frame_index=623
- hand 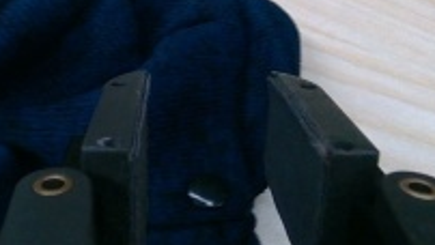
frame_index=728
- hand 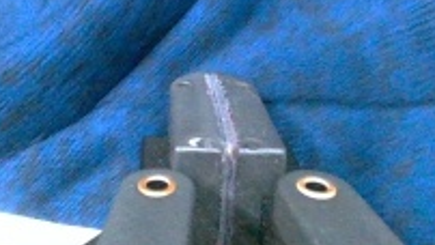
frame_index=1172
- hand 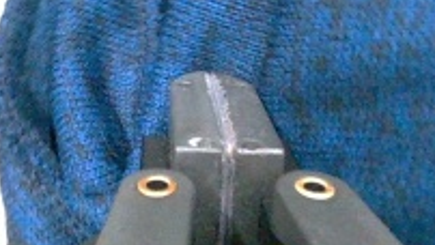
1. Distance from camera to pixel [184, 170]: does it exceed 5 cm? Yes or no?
yes
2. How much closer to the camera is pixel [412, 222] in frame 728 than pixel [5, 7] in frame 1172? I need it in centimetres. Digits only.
3.1
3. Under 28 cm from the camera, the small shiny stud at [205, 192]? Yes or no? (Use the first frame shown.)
yes
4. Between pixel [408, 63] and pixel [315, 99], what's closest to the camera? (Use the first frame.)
pixel [315, 99]
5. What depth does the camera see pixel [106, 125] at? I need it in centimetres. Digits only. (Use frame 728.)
10.8
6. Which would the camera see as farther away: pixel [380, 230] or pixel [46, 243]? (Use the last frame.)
pixel [46, 243]
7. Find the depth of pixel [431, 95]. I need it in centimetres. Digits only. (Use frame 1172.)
11.1
